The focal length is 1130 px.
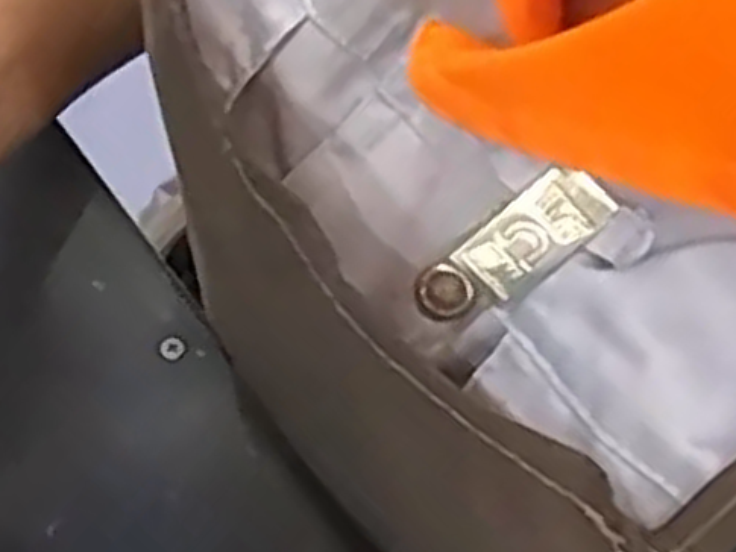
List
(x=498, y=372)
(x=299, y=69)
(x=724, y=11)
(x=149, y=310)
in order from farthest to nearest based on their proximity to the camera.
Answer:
(x=149, y=310) > (x=299, y=69) > (x=498, y=372) > (x=724, y=11)

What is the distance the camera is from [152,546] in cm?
32.2

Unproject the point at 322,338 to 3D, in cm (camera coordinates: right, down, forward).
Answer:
(-0.8, 1.1, 20.3)

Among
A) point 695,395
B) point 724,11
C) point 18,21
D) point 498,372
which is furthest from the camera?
point 18,21

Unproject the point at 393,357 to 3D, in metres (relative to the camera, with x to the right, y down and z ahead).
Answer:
(0.004, 0.013, 0.185)

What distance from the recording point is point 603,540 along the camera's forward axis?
178mm

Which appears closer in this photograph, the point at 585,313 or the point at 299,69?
the point at 585,313

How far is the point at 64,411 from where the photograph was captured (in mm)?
340

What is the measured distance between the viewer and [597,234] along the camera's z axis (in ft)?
0.595

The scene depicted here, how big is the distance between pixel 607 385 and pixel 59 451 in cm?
20.7

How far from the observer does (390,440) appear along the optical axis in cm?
20.0

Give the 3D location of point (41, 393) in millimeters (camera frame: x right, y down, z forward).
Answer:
(-101, 36, 341)

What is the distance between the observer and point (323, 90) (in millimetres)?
227

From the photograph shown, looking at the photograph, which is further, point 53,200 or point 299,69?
point 53,200

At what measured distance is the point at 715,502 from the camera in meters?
0.167

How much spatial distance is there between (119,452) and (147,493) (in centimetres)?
1.6

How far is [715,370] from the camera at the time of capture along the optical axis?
17.1cm

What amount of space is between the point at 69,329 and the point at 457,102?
21.2 centimetres

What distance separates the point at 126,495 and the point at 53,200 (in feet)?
0.358

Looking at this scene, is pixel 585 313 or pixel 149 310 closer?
pixel 585 313

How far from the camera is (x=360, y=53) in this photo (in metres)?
0.224

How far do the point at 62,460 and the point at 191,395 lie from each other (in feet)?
0.147

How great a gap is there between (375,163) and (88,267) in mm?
164
